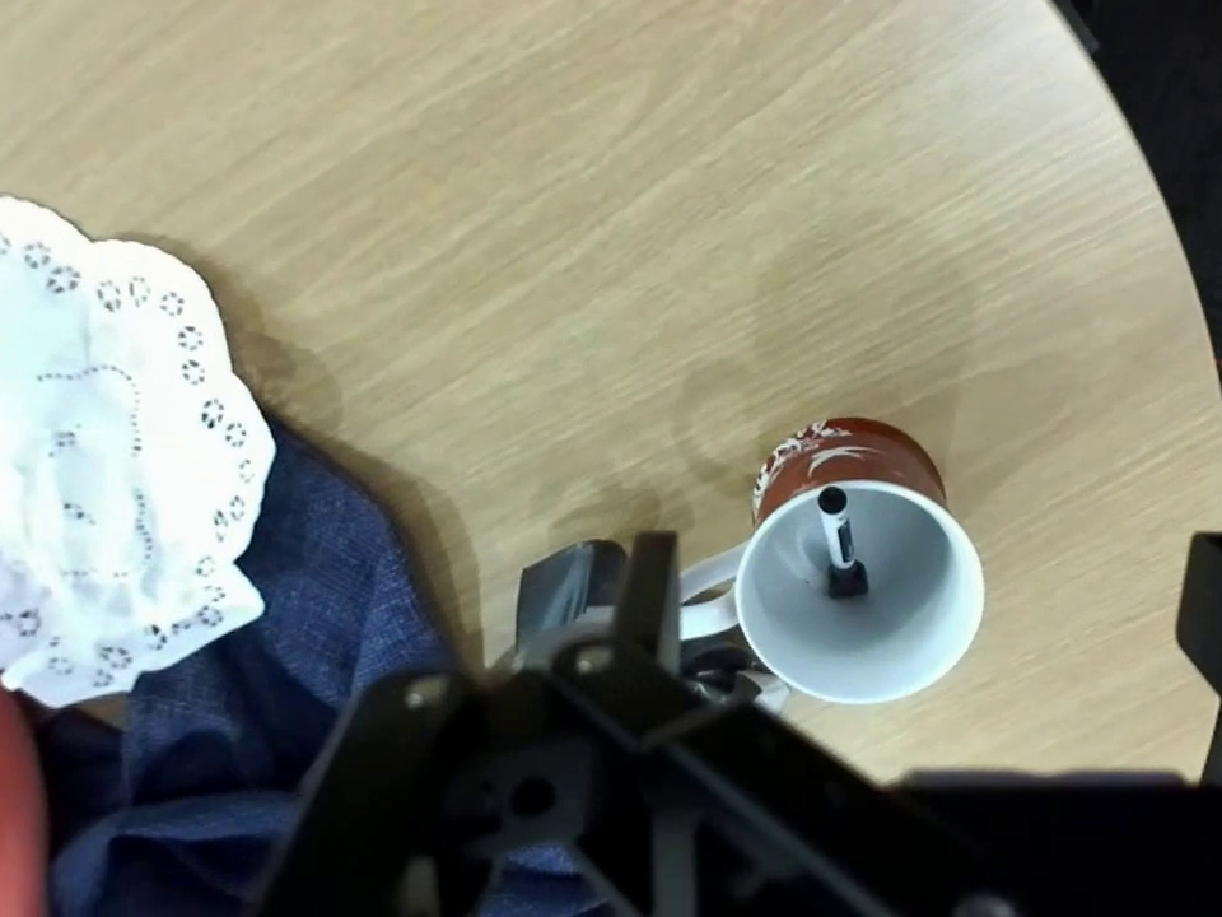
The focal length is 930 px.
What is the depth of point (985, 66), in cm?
37.7
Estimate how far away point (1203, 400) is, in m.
0.413
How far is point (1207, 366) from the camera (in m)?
0.409
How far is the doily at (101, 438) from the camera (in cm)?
41.9
